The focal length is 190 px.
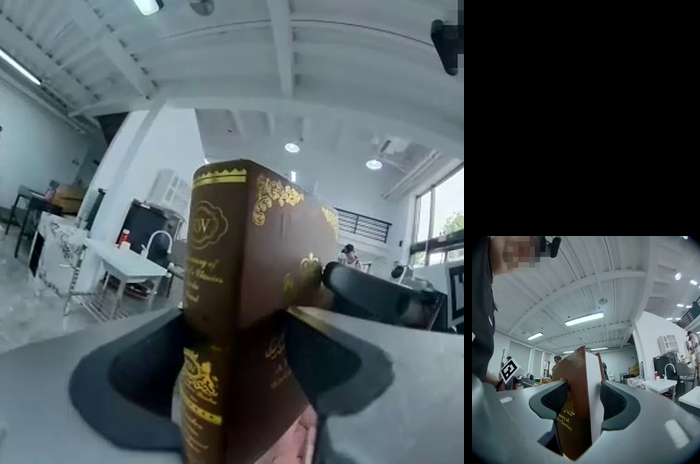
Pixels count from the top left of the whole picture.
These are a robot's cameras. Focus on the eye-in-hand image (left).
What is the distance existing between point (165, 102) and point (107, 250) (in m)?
1.788

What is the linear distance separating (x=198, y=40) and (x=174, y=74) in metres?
0.659

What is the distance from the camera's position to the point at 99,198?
7.223ft

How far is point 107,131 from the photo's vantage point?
3062 millimetres

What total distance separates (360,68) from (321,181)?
596.4cm

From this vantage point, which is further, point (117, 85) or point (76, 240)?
point (117, 85)

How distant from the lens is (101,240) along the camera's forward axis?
5.725 ft

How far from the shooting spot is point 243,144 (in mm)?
7179

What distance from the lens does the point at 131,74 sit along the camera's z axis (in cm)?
167.3

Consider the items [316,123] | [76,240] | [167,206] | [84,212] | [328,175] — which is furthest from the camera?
[328,175]

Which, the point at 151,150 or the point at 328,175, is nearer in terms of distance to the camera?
the point at 151,150

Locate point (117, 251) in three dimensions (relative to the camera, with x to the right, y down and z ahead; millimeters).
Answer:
(-1036, 197, 1565)

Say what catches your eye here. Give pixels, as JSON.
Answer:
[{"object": "book", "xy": [236, 306]}]

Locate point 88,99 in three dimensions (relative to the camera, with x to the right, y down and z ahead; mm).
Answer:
(-2700, -2400, 2506)

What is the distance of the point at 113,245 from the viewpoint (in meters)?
1.718

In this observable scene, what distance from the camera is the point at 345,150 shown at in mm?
5735

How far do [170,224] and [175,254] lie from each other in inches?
14.25

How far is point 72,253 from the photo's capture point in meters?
1.609
